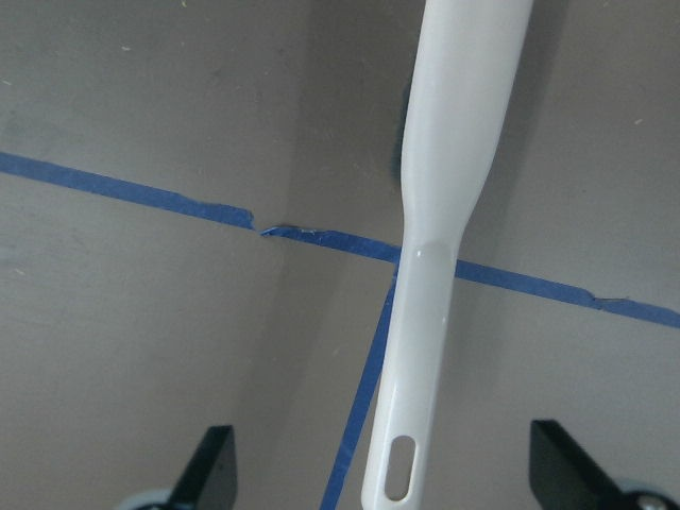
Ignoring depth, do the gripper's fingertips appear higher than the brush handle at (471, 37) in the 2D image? no
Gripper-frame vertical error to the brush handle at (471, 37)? up: 13.6cm
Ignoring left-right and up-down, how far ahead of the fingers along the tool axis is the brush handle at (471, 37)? about 3.6cm
